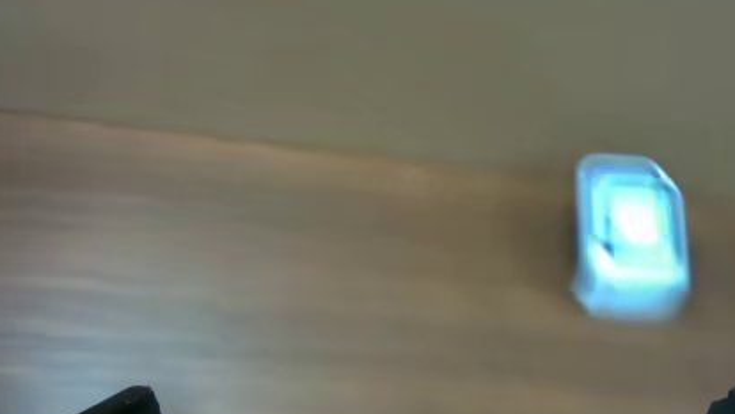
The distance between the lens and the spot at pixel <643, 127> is 0.54m.
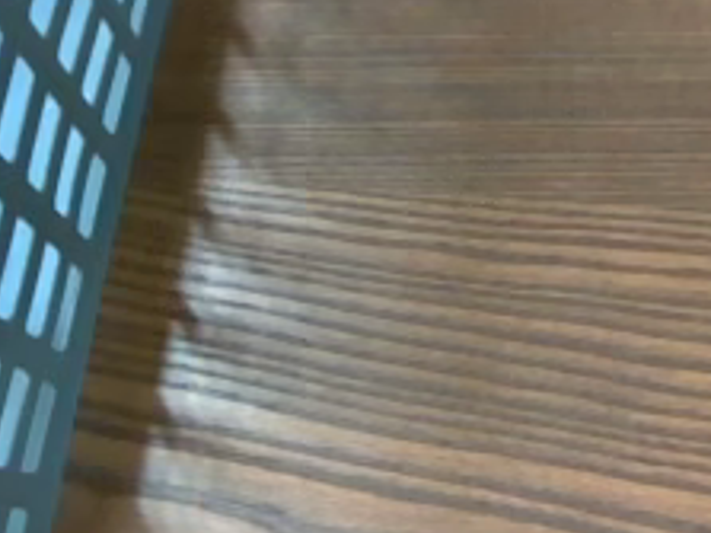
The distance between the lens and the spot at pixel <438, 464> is 0.35m.
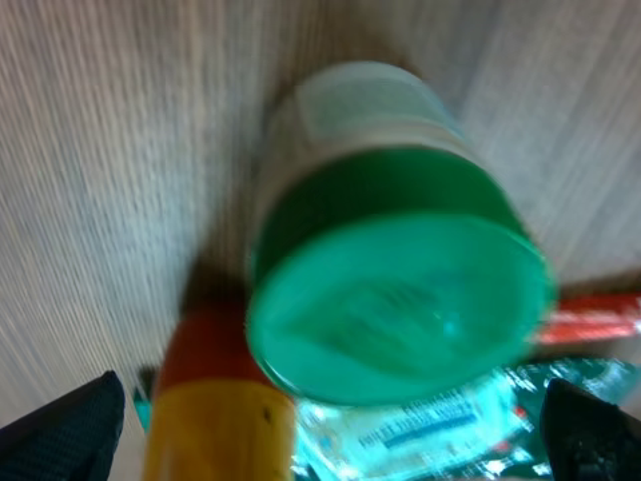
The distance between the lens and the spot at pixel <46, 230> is 0.17m.
